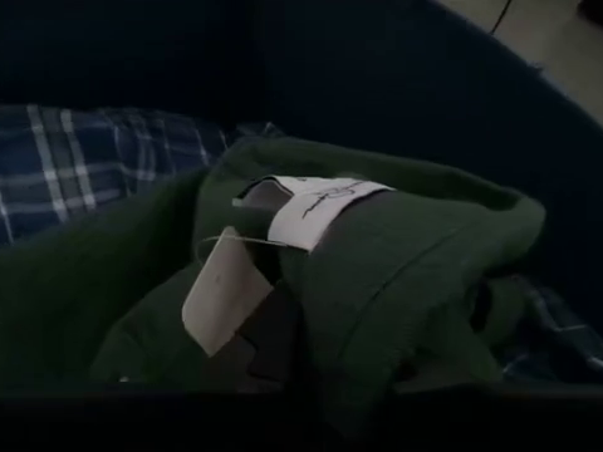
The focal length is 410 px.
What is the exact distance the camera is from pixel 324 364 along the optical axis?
0.257 ft

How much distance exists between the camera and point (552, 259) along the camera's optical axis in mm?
199

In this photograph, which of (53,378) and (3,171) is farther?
(3,171)

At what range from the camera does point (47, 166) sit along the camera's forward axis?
0.698ft

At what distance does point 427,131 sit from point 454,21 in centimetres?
5.3

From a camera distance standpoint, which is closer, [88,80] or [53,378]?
[53,378]

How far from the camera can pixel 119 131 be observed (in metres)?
0.232

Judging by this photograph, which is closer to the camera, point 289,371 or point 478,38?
point 289,371

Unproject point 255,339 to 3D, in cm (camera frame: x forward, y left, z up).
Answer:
(7.1, 0.8, -2.0)

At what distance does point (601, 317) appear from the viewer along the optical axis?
190mm

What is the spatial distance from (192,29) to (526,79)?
0.694 ft

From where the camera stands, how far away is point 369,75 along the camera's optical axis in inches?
9.22

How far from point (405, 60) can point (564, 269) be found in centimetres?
12.6

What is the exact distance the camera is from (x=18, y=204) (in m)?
0.202

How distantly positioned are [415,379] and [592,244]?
0.538 ft

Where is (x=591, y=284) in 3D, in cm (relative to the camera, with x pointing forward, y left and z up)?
(18.9, -12.7, -2.6)

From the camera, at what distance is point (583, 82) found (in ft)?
5.190
